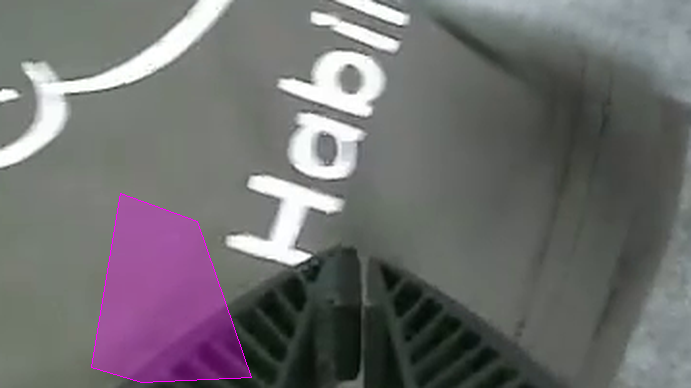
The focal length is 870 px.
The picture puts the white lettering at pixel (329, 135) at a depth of 20 cm.
